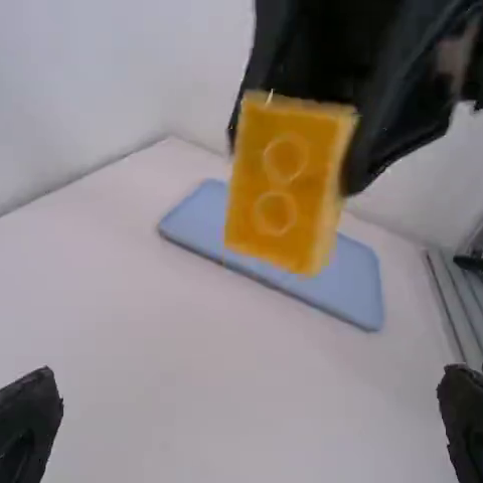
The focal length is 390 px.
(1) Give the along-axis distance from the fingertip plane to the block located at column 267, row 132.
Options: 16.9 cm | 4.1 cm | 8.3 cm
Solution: 4.1 cm
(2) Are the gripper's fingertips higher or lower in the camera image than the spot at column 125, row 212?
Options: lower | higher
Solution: lower
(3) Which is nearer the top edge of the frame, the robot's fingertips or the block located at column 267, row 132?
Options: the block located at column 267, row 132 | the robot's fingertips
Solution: the block located at column 267, row 132
